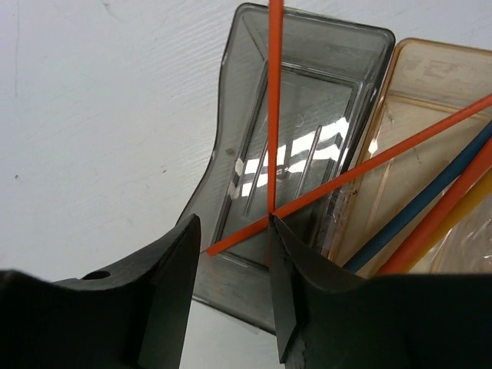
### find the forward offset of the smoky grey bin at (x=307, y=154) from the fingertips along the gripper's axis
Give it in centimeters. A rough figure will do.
roughly 7 cm

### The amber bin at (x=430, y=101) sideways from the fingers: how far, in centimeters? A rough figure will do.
right: 12 cm

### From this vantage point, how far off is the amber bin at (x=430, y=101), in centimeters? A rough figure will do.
roughly 19 cm

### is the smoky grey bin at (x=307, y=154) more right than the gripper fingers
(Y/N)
Y

